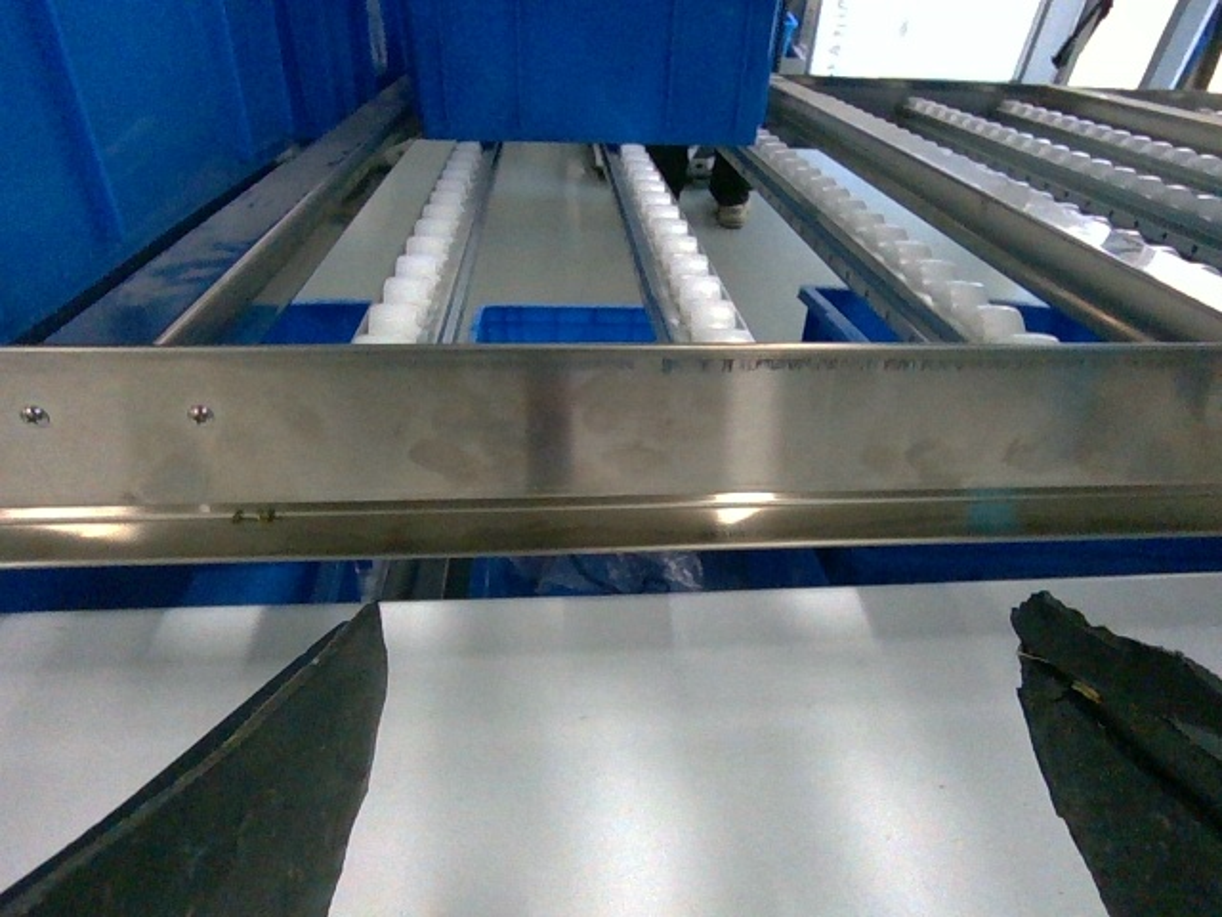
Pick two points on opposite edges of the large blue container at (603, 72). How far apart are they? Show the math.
Real span ≈ 32.0 cm
Edges: (415, 72), (768, 72)
Apparent span = 768 − 415 = 353 px
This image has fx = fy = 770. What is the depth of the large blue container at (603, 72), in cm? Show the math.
Distance from the camera = focal length × real span ÷ apparent span = 770 × 32.0 ÷ 353 = 69.8 cm
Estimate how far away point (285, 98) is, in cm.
59.5
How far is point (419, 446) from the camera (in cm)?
28.1
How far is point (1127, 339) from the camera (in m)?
0.404
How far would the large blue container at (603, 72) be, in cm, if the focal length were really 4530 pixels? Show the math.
Distance from the camera = focal length × real span ÷ apparent span = 4530 × 32.0 ÷ 353 = 410.7 cm
